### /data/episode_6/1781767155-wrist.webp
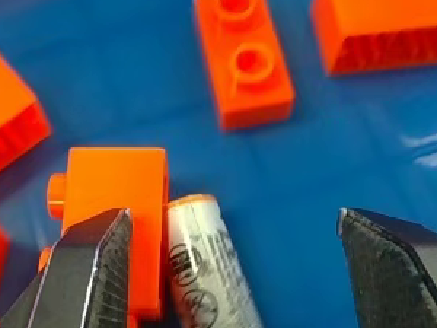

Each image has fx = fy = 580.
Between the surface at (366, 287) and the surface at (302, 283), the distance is 0.03 m.
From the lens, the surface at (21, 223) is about 0.13 m away.
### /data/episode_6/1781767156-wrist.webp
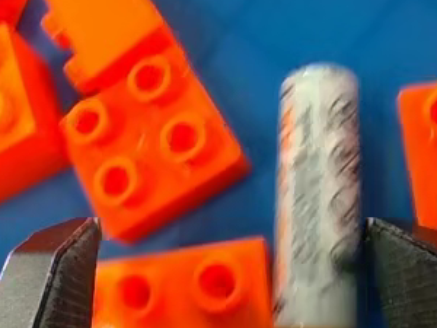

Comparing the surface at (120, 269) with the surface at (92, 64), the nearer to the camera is the surface at (120, 269).
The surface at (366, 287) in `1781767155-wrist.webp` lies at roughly 0.10 m from the camera.
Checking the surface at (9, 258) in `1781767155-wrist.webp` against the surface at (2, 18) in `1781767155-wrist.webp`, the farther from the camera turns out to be the surface at (2, 18) in `1781767155-wrist.webp`.
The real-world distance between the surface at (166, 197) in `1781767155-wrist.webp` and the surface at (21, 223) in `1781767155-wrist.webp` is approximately 0.03 m.
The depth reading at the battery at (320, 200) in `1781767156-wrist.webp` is 0.10 m.
